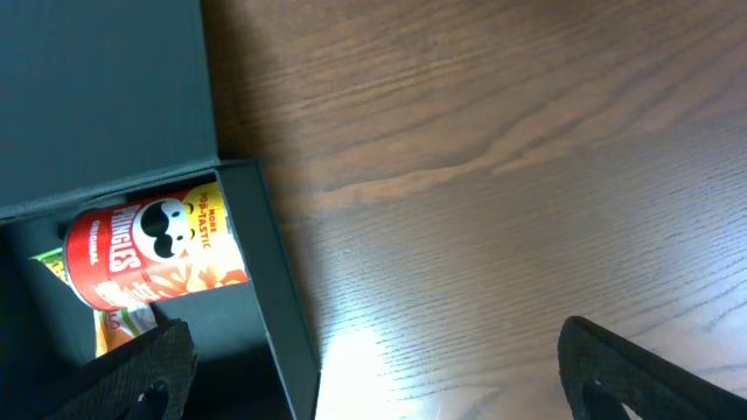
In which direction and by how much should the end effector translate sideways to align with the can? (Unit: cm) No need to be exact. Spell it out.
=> left by twelve centimetres
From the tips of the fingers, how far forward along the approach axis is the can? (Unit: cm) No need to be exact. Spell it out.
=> eleven centimetres
